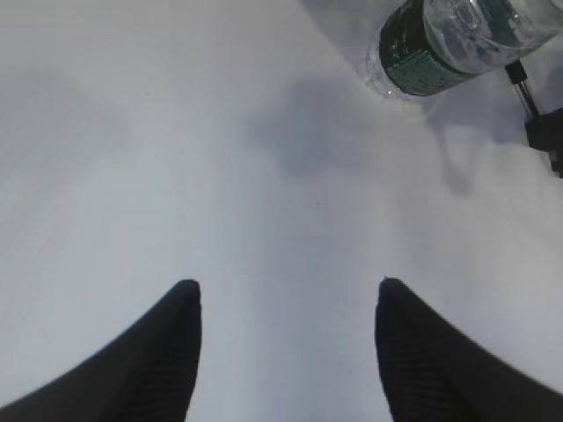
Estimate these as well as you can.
Taken left-right from the claw, the bottle at (x=448, y=44) is located 84 mm right.
Looking down the gripper's axis, the fingertips are behind the bottle at (x=448, y=44) by 143 mm.
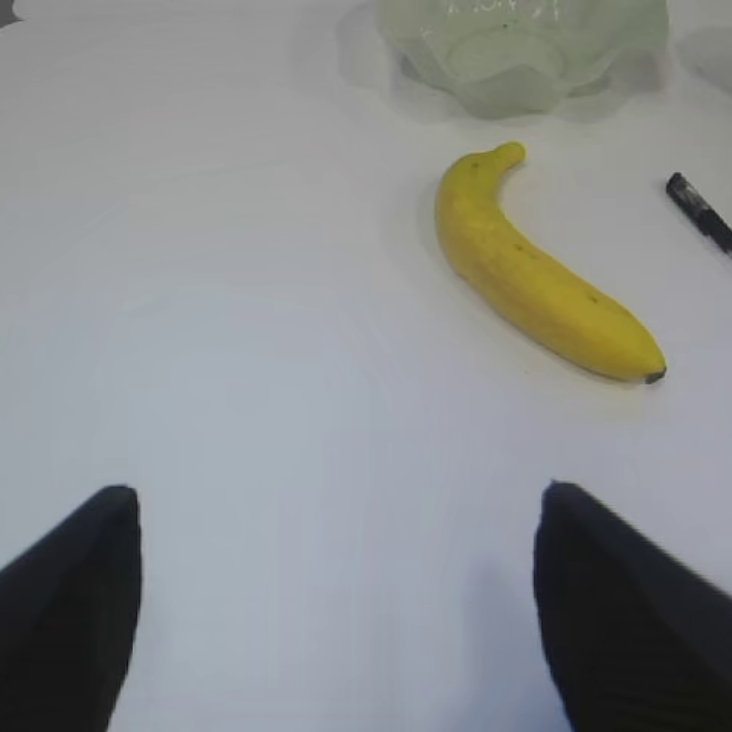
Taken left-right from the claw, the yellow banana at (x=540, y=273) is located 114 mm right.
Looking down the gripper's axis, the fingertips are behind the yellow banana at (x=540, y=273) by 297 mm.
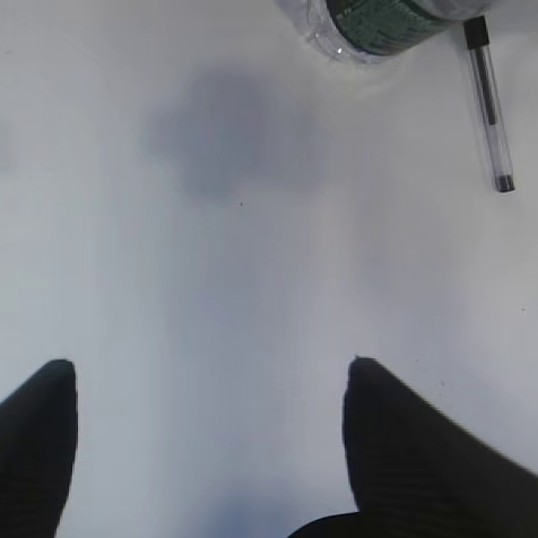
Taken left-right from the claw, the pen at (x=489, y=102) is located 165 mm right.
Looking down the gripper's axis, the fingertips are behind the pen at (x=489, y=102) by 241 mm.
